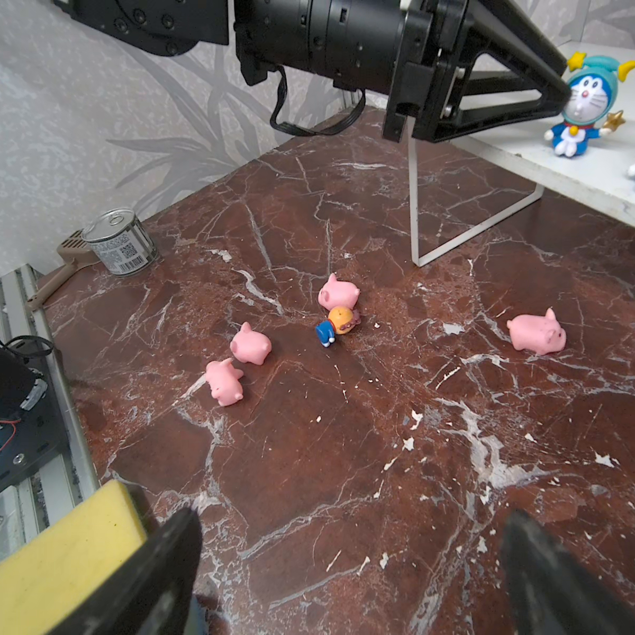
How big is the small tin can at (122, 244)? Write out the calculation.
Real size ≈ 9.2 cm
Endpoints: (101, 216), (141, 269)
Size in the image = √((141 − 101)² + (269 − 216)²) = 66 px
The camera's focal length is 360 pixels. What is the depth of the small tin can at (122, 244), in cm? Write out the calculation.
Depth = focal length × real size / size in the image = 360 × 9.2 / 66 = 50.2 cm
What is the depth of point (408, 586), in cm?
23.8
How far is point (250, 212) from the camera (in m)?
0.586
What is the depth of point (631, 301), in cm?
34.9
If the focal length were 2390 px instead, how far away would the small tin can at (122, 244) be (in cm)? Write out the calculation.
Depth = focal length × real size / size in the image = 2390 × 9.2 / 66 = 333.2 cm
